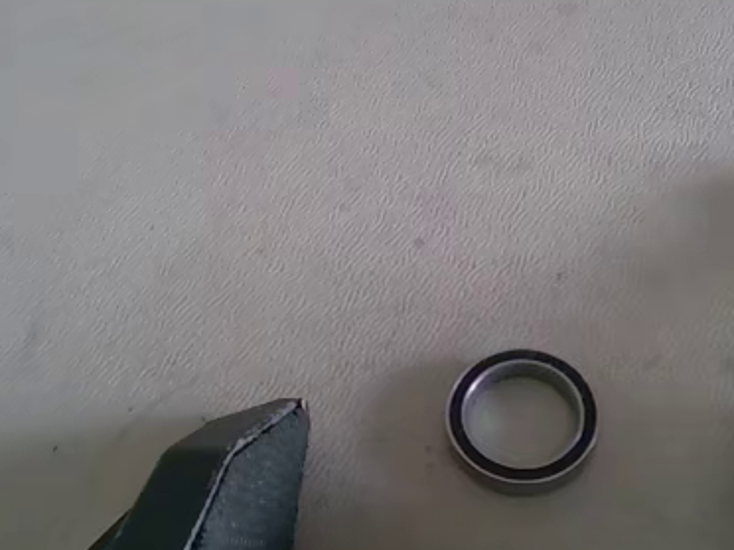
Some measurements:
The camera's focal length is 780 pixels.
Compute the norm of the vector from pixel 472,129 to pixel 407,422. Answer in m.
The vector from pixel 472,129 to pixel 407,422 has a length of 0.062 metres.
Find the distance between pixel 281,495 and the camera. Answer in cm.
In camera coordinates, pixel 281,495 has a depth of 9.3 centimetres.
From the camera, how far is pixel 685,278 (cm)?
Pixel 685,278 lies at roughly 11.5 centimetres from the camera.
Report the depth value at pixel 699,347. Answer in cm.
Pixel 699,347 sits 10.7 centimetres from the camera.
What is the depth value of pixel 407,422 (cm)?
Relative to the camera, pixel 407,422 sits at a depth of 10.7 centimetres.
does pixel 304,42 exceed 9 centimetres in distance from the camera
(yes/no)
yes
